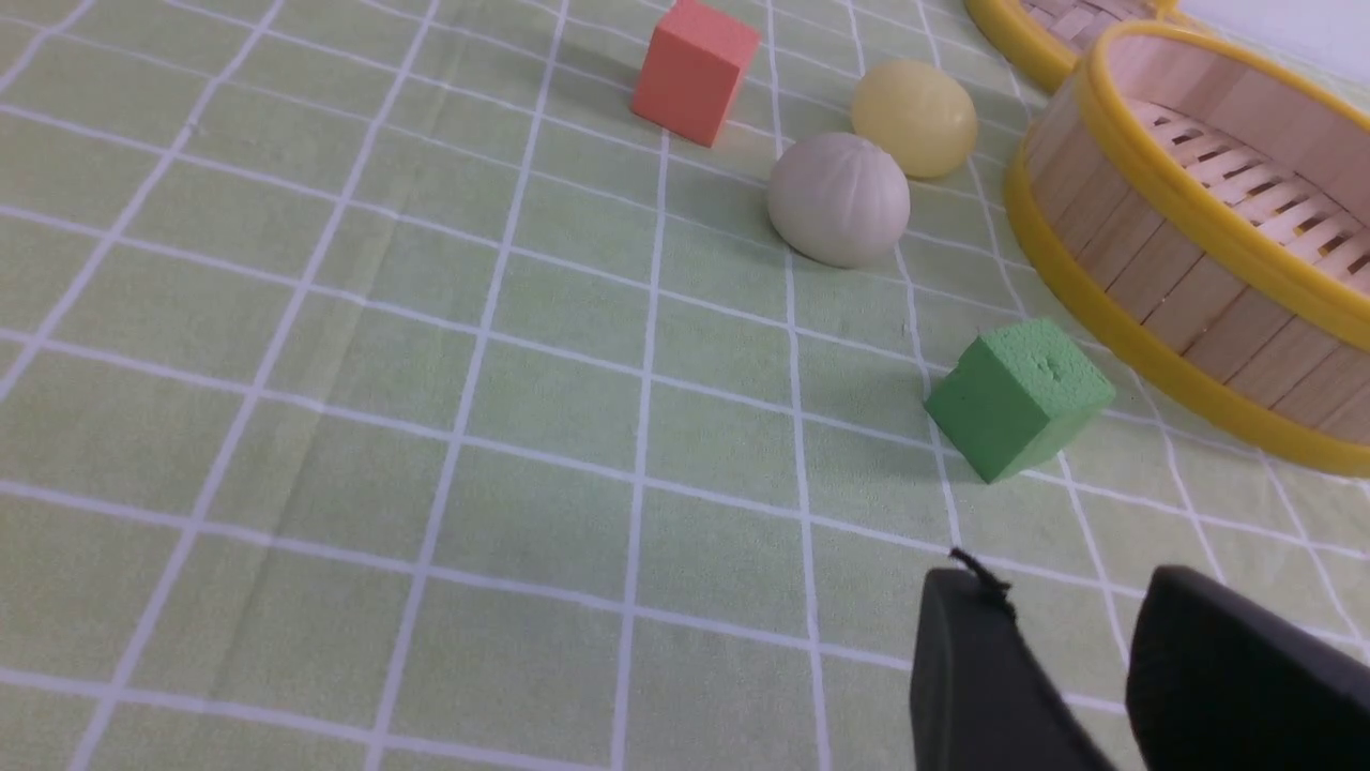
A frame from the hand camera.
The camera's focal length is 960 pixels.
Prompt: Which of the yellow bun seen at [911, 105] and the green cube seen at [1024, 389] is at the front, depth-wise?
Response: the green cube

Prompt: To grasp the green cube seen at [1024, 389], what opening width is needed (centimetres)?
Response: Around 4.8 cm, I'd say.

Prompt: Can you estimate how far the green cube seen at [1024, 389] is from the yellow bun seen at [911, 105] (centimetres)?
Response: My estimate is 15.8 cm.

